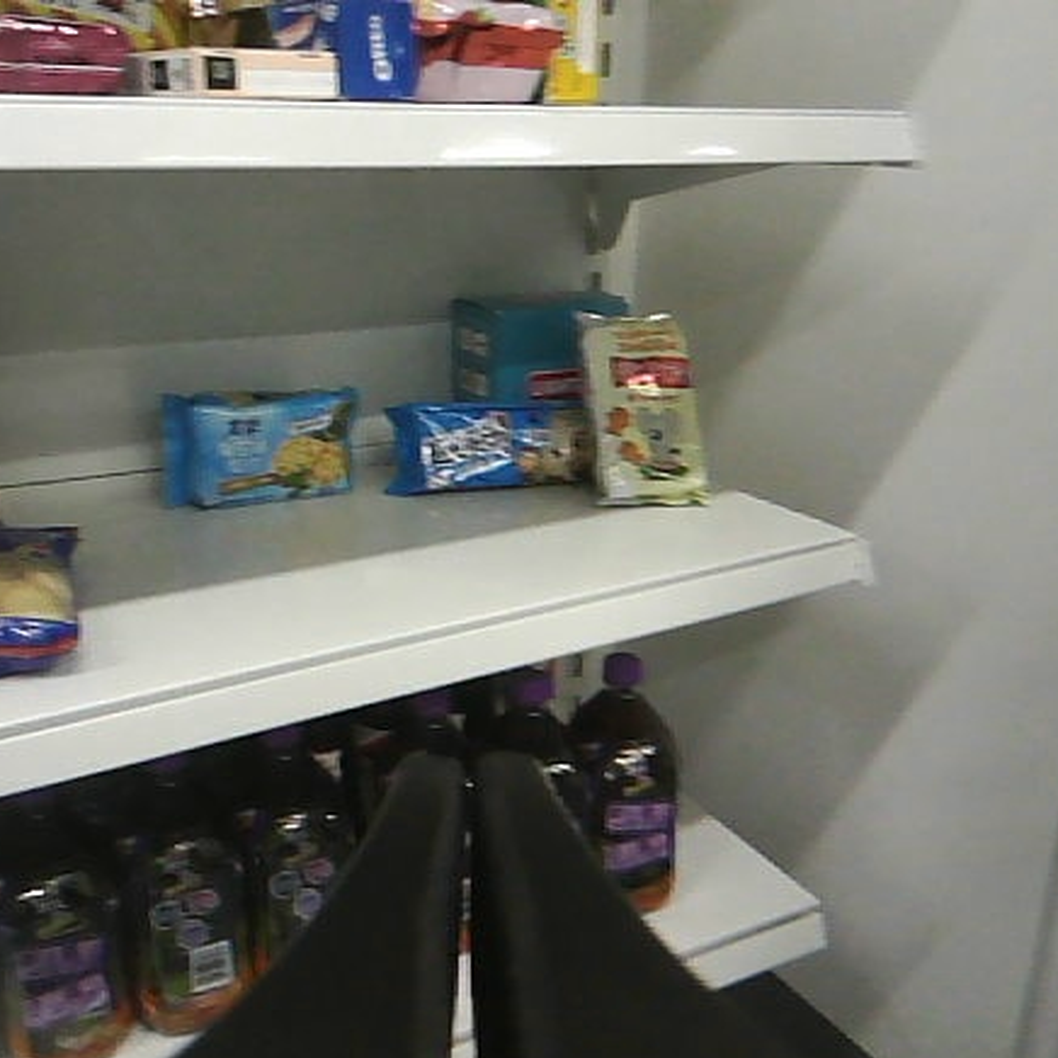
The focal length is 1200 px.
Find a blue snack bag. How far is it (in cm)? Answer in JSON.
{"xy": [452, 447], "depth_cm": 100.6}
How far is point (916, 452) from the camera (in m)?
1.066
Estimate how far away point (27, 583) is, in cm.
70.8
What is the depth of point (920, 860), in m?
1.133
